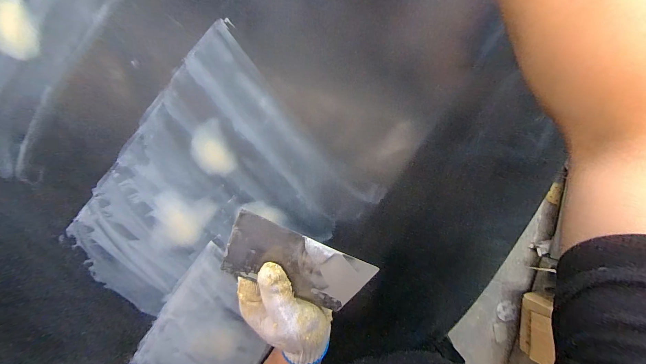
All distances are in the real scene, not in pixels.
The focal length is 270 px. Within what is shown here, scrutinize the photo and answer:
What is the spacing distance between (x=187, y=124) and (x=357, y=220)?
245 millimetres

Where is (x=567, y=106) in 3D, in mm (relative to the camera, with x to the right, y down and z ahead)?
(176, -54, 195)

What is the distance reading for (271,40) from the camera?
1.057ft

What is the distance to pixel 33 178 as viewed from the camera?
33.5cm

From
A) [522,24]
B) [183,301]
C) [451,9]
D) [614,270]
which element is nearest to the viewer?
[614,270]

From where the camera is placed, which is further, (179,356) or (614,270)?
(179,356)

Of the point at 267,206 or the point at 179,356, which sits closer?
the point at 267,206

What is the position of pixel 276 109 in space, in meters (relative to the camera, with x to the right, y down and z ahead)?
(-0.057, -0.090, 0.335)

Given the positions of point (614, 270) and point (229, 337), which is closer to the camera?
point (614, 270)

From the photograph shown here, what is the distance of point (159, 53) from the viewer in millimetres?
315

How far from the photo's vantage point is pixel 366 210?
0.356m

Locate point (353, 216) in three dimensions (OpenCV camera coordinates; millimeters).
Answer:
(40, 46, 357)

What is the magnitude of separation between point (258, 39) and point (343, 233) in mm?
260

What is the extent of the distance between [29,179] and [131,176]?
0.125 m

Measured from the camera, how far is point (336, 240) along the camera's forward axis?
0.361m

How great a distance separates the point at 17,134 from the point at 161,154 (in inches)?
6.76

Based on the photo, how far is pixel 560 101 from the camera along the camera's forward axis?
0.198m

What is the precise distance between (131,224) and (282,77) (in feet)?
0.880

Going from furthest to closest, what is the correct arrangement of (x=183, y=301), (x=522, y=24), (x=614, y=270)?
(x=183, y=301)
(x=522, y=24)
(x=614, y=270)

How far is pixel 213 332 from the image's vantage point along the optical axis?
0.390 metres

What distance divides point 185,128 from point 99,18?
0.480ft

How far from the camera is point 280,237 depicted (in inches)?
9.17

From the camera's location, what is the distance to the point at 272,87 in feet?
1.086
